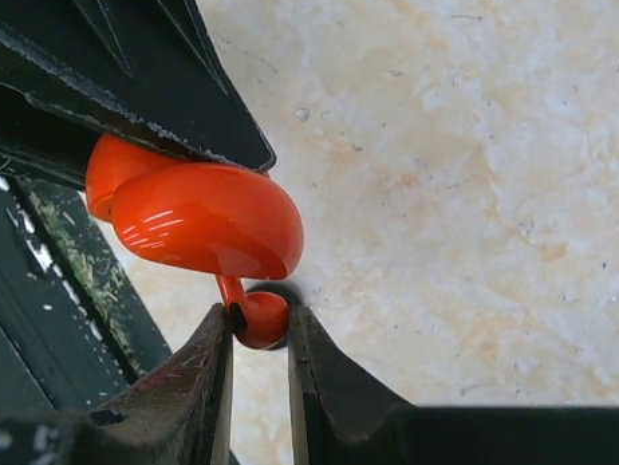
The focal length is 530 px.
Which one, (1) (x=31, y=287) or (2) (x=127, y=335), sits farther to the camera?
(2) (x=127, y=335)

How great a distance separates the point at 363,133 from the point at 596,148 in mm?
155

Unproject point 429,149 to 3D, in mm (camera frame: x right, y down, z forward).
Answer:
(80, -55, 357)

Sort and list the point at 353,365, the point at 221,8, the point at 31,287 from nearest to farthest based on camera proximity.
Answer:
the point at 353,365 → the point at 221,8 → the point at 31,287

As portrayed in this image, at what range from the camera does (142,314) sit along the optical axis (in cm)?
39.4

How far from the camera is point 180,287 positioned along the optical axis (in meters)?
0.374

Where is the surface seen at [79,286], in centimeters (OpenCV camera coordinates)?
(-17.3, 4.0, 38.5)

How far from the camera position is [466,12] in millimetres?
341

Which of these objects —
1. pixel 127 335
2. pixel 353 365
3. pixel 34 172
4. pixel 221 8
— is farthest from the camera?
pixel 127 335

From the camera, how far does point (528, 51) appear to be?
34.6 cm

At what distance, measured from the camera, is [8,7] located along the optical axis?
9.8cm

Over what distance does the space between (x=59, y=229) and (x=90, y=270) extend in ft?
0.122

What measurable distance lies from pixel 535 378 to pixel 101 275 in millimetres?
332

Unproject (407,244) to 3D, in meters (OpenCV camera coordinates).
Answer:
(0.068, 0.009, 0.370)

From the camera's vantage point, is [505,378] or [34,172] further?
[505,378]

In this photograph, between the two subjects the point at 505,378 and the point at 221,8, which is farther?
the point at 505,378

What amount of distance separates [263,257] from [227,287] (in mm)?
24

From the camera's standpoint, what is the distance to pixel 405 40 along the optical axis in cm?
34.3

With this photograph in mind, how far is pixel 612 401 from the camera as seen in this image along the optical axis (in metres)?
0.395

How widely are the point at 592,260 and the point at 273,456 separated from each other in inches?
10.79

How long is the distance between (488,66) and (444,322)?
17.7cm

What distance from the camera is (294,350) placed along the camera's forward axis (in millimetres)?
108

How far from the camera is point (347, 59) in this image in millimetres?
346
